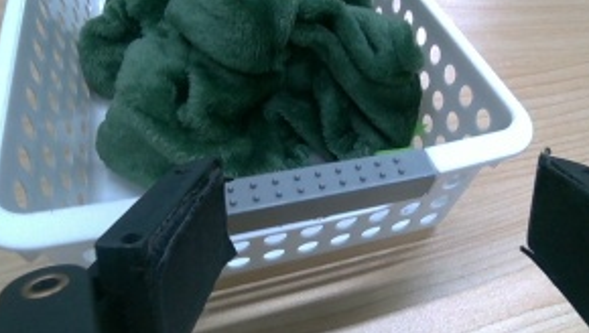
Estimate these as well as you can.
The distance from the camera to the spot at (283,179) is 128 mm.
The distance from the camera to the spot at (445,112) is 193 mm.
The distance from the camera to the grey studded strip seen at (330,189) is 127 mm.
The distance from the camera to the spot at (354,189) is 129 mm.
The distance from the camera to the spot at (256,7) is 171 mm.
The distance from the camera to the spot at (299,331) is 176 mm.
